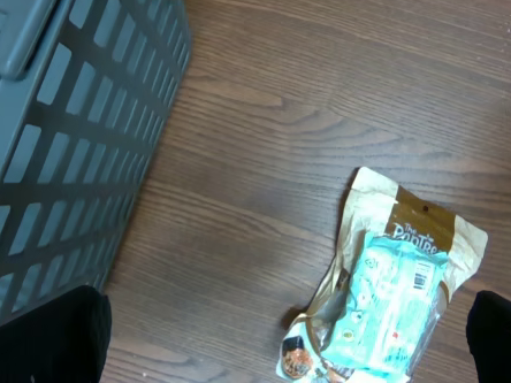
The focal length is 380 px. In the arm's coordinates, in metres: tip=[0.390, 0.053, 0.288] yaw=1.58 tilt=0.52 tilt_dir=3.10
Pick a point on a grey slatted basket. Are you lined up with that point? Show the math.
Grey slatted basket: at (39, 124)
Going straight down, the gripper lands at: (272, 228)
Error right in the picture: about -0.106 m
Error up in the picture: about 0.061 m
Picture right, in the arm's axes = (cos(yaw), sin(yaw)) = (cos(1.58), sin(1.58)) = (-0.009, 1.000)
Picture up, in the arm's axes = (-sin(yaw), cos(yaw)) = (-1.000, -0.009)
Move = error right * picture right + error up * picture up = -0.106 * (-0.009, 1.000) + 0.061 * (-1.000, -0.009) = (-0.060, -0.107) m
Target = tip + move = (0.390, 0.053) + (-0.060, -0.107) = (0.330, -0.054) m
Length of the move = sqrt((-0.060)^2 + (-0.107)^2) = 0.123 m
Lined up (within 0.02 m)? 0.123 >= 0.02, so no
